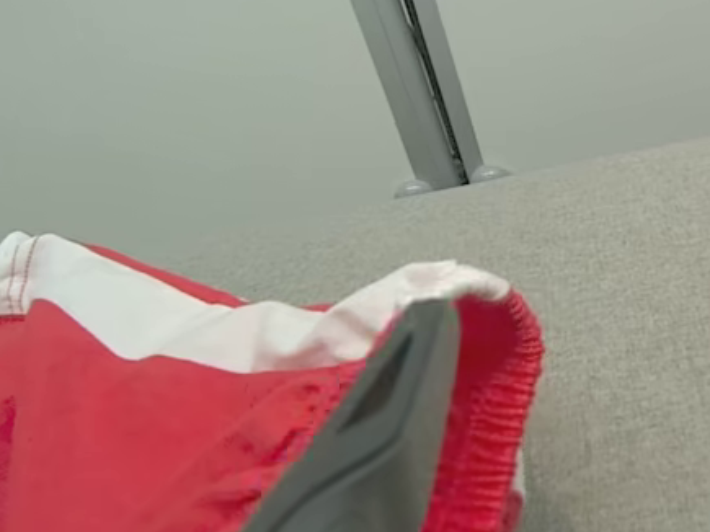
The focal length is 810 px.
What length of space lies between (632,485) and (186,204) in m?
0.647

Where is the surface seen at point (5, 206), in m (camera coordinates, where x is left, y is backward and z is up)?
(0.299, -0.845, 0.053)

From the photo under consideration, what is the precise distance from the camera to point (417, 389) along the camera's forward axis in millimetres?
91

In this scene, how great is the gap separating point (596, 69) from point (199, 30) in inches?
12.49

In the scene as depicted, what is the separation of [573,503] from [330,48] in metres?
0.545

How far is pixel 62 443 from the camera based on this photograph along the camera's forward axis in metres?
0.262

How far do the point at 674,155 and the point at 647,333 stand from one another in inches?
6.33

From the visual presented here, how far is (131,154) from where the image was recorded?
0.785 m

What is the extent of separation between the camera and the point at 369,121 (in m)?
0.714

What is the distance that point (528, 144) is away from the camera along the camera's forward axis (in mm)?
686

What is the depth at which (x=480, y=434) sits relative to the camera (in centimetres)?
16.7

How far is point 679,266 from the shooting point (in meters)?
0.274

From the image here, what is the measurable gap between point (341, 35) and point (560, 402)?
19.85 inches

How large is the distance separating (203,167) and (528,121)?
288 millimetres

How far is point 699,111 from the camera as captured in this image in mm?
627

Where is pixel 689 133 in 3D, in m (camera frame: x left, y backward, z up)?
(-0.278, -0.640, 0.117)

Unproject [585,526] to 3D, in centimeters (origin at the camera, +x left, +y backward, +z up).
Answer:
(-5.6, -19.5, -6.6)

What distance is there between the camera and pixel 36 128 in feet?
2.596
